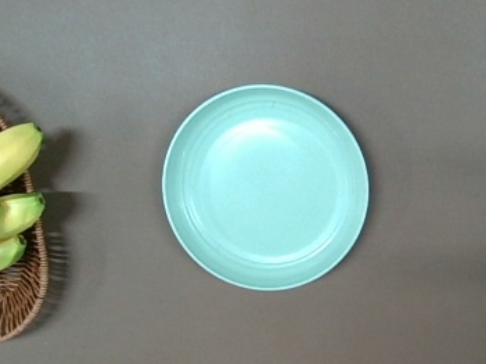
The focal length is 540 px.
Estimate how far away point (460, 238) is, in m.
0.54
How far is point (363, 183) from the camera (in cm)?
50.9
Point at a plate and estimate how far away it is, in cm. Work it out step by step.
Location: (265, 187)
Opposite edges: (162, 187), (369, 187)
Size in the image = 369 - 162 = 207 px
True size ~ 19.8 cm
Depth = focal length * true size / size in the image = 540 * 19.8 / 207 = 51.7 cm
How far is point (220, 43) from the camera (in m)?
0.50
